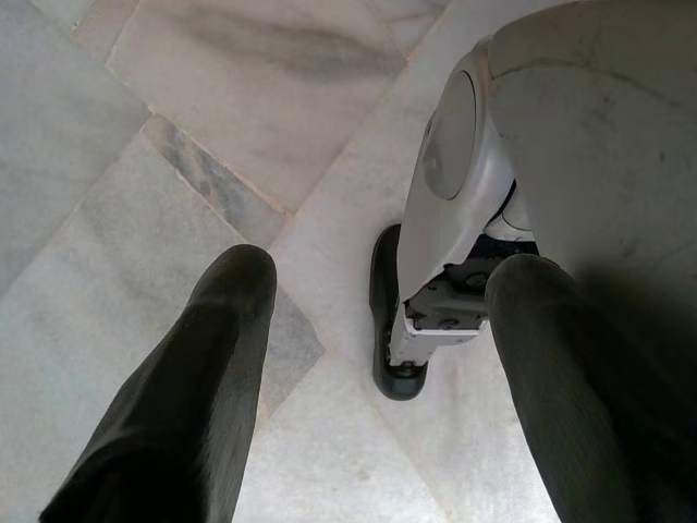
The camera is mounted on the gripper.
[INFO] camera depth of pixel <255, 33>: 51.5 centimeters
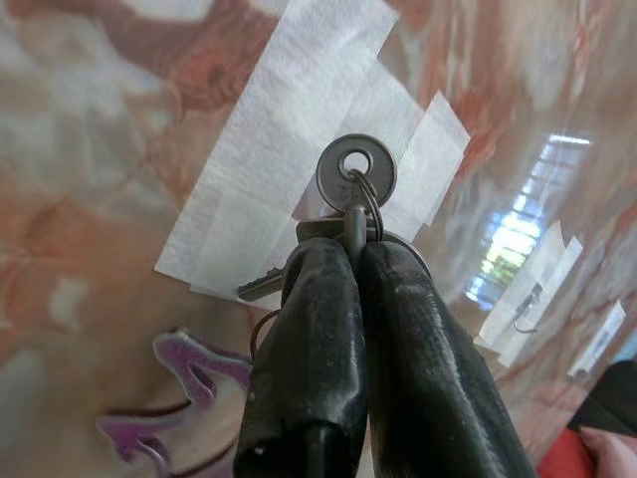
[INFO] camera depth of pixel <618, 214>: 31.1 centimeters
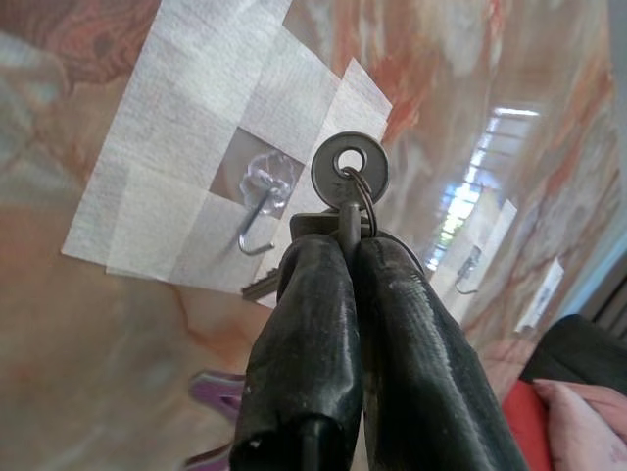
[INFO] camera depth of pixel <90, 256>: 11.3 centimeters
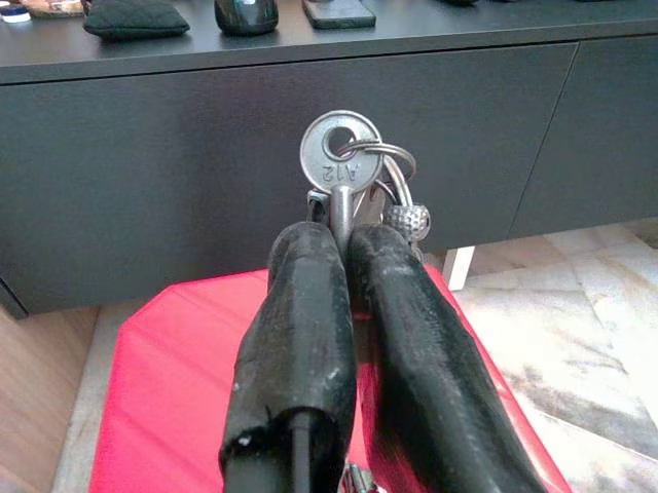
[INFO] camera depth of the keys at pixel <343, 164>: 10.5 centimeters
